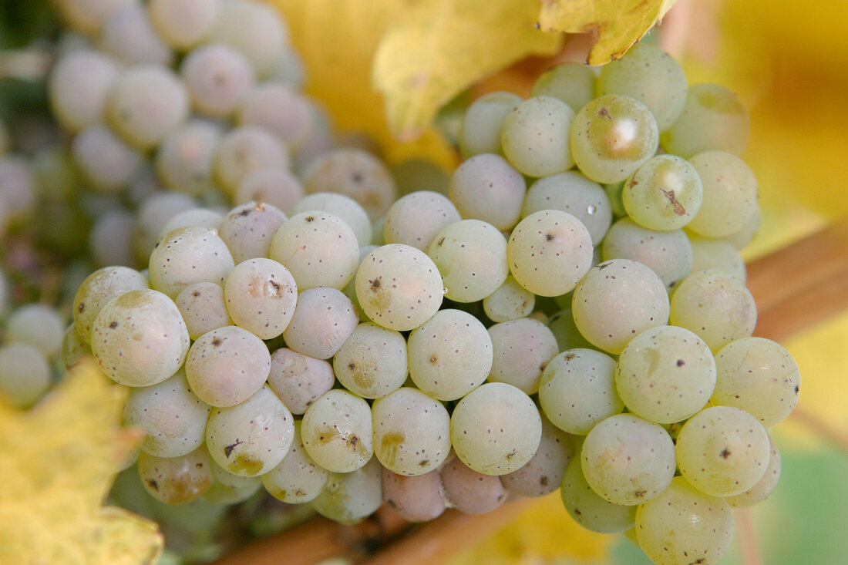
Planning a pinch grasp: is the green grape near (666, 374) narrower than the 3 cm finger gap?
(A) Yes (B) No
Answer: A
Ignore everything else; how wide is the pale yellow grape near (722, 450) (centimeters)?
Answer: 1.4 cm
How far off is the pale yellow grape near (722, 450) from the green grape near (666, 374) (centimeters)?
Answer: 1.4 cm
